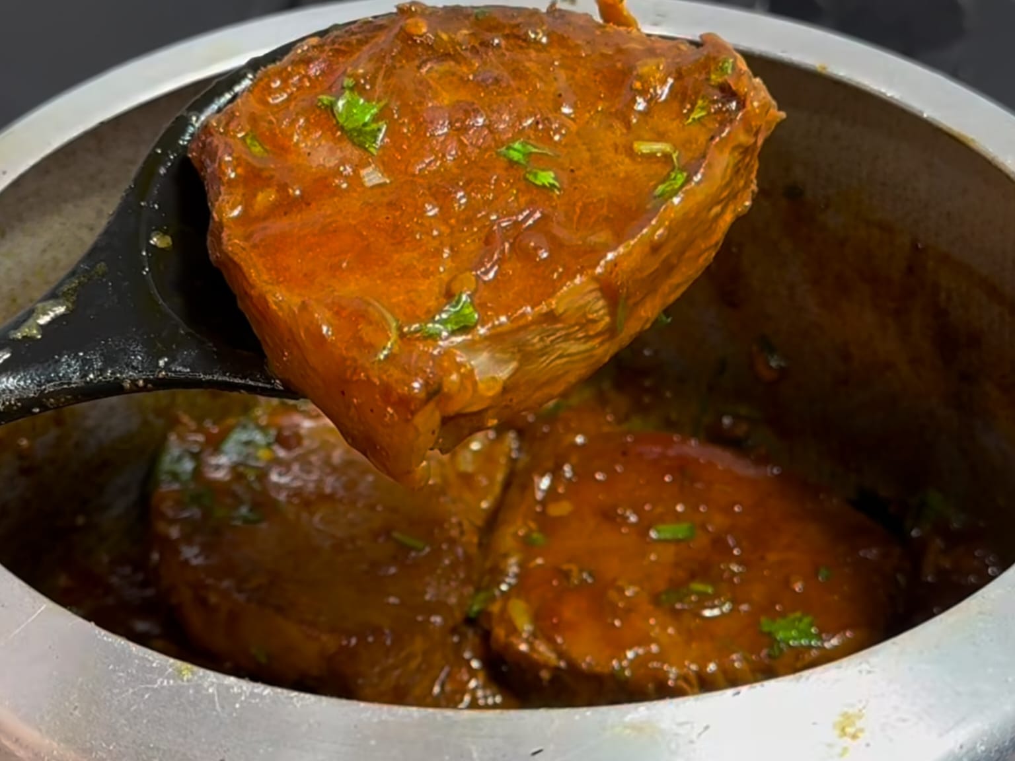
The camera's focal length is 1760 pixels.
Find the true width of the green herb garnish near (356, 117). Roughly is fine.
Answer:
In reality, the green herb garnish near (356, 117) is 1 centimetre wide.
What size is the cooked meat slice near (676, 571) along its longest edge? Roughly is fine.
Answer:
The maximum extent of the cooked meat slice near (676, 571) is roughly 9 centimetres.
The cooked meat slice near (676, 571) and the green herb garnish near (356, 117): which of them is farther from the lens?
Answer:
Of the cooked meat slice near (676, 571) and the green herb garnish near (356, 117), the more remote from the camera is the cooked meat slice.
